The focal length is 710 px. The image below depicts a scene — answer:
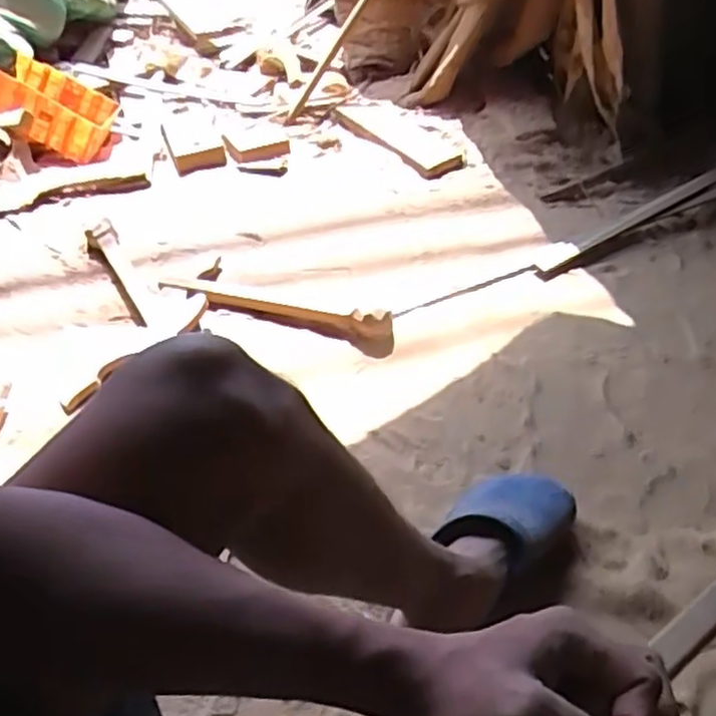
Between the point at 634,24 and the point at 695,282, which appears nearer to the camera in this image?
the point at 695,282

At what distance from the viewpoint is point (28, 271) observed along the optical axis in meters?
1.224

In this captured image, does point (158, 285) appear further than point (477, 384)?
Yes

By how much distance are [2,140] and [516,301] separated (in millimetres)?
985

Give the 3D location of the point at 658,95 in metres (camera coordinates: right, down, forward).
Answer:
(0.553, -0.482, 1.313)

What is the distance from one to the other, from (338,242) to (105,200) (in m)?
0.485

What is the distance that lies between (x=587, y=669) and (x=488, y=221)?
1006 millimetres

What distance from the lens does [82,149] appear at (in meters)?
1.447

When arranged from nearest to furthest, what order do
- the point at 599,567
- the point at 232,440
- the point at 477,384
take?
1. the point at 232,440
2. the point at 599,567
3. the point at 477,384

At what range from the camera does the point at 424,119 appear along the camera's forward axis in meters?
1.459

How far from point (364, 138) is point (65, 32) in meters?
0.790

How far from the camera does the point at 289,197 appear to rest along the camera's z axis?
1.421m

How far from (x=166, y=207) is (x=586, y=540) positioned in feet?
3.252

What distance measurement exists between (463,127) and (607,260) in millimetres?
438

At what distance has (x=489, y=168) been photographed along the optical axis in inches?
52.67

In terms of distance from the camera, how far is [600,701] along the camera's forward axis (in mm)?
342

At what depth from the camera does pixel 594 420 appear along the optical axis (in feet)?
3.084

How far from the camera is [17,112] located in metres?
1.320

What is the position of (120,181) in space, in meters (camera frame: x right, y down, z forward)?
(-0.449, -0.335, 1.344)

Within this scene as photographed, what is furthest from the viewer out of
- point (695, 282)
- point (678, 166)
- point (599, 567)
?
point (678, 166)

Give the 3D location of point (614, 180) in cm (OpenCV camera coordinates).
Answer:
(47.7, -33.1, 132.6)

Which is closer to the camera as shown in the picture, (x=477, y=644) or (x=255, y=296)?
(x=477, y=644)

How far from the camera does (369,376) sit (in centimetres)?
103.2
